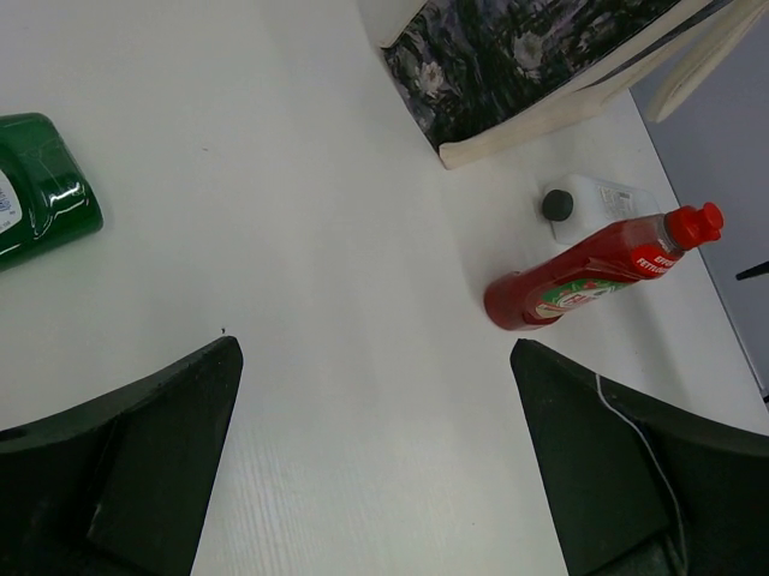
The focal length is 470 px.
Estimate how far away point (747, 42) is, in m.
0.706
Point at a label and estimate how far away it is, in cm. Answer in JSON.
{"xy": [578, 293], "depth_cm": 39.6}
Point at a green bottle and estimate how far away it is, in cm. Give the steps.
Pixel: (49, 209)
Edge pixels: (51, 121), (51, 249)
Size in pixels = 249 − 121 = 128 px
Physical size ≈ 7.9 cm
Distance = focal length × physical size ÷ size in pixels = 470 × 7.9 ÷ 128 = 29.0 cm
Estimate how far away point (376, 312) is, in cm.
40.6
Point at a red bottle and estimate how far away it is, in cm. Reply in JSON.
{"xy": [633, 251], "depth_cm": 34.5}
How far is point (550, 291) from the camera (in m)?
0.402
